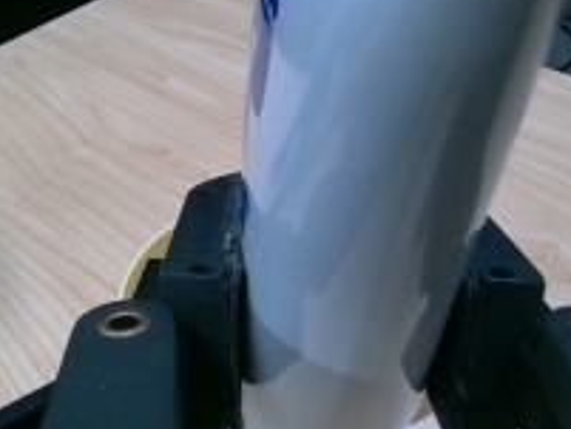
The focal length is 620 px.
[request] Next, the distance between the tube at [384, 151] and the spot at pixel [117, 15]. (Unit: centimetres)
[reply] 57.0
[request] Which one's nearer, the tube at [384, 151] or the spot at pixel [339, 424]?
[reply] tube at [384, 151]
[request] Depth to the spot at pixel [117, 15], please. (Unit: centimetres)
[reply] 56.9
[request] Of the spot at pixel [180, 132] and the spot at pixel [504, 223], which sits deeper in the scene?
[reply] spot at pixel [180, 132]
